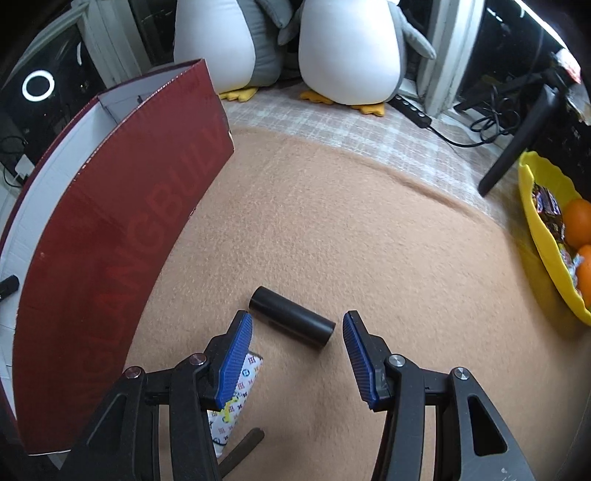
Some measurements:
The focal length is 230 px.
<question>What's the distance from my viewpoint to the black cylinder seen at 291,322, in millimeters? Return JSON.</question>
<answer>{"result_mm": 128}</answer>
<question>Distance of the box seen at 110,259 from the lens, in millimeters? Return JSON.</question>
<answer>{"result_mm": 105}</answer>
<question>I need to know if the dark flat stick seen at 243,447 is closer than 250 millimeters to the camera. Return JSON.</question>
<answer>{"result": true}</answer>
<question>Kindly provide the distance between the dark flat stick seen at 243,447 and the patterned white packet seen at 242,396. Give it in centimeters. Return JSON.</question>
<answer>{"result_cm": 4.1}</answer>
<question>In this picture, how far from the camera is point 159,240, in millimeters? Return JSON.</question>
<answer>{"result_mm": 146}</answer>
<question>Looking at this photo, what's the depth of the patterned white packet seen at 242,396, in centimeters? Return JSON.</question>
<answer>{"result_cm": 11.5}</answer>
